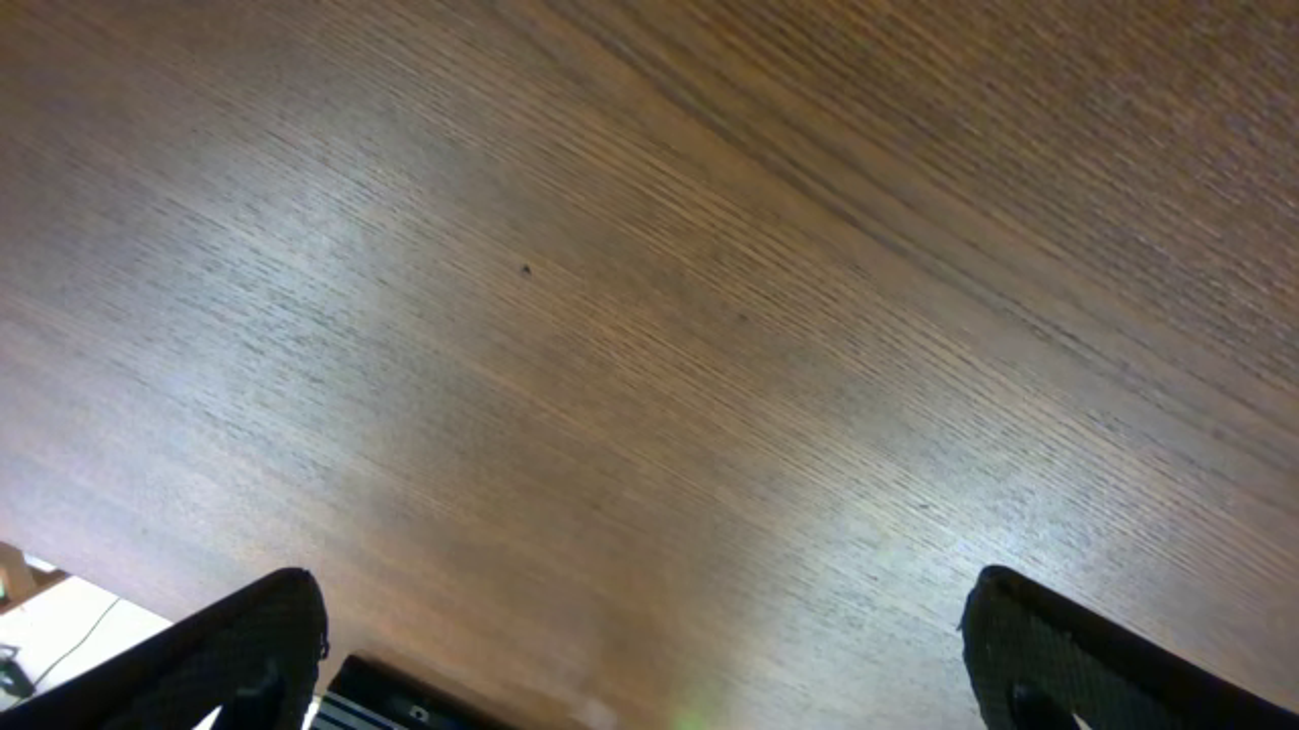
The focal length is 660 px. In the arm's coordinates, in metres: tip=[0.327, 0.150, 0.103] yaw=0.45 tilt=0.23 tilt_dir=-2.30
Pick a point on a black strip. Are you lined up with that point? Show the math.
Black strip: pixel (406, 698)
Where the gripper would land: (733, 287)
Gap right in the picture ≈ -0.150 m
Gap up in the picture ≈ -0.246 m
Picture right, in the arm's axes = (cos(yaw), sin(yaw)) = (cos(0.45), sin(0.45)) = (0.900, 0.435)
Picture up, in the arm's axes = (-sin(yaw), cos(yaw)) = (-0.435, 0.900)
Move = gap right * picture right + gap up * picture up = -0.150 * (0.900, 0.435) + (-0.246) * (-0.435, 0.900) = (-0.028, -0.287) m
Goal = tip + move = (0.327, 0.150) + (-0.028, -0.287) = (0.299, -0.137) m
Distance to move = sqrt((-0.028)^2 + (-0.287)^2) = 0.288 m
Lined up (within 0.02 m)? 0.288 >= 0.02, so no
